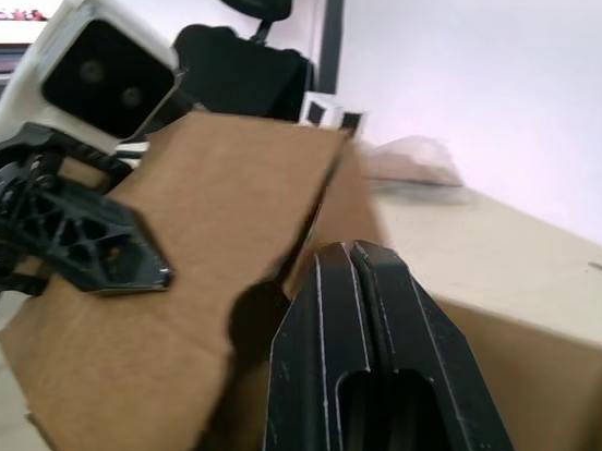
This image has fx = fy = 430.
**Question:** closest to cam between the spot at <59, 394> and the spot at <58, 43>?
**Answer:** the spot at <59, 394>

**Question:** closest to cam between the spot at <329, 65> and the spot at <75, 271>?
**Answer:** the spot at <75, 271>

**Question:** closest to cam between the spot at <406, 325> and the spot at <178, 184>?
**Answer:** the spot at <406, 325>

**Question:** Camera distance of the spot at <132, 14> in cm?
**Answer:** 16.6 centimeters

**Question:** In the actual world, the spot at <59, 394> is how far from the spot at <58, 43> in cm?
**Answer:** 12.1 centimeters

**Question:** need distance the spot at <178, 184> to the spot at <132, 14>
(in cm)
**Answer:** 8.4 centimeters

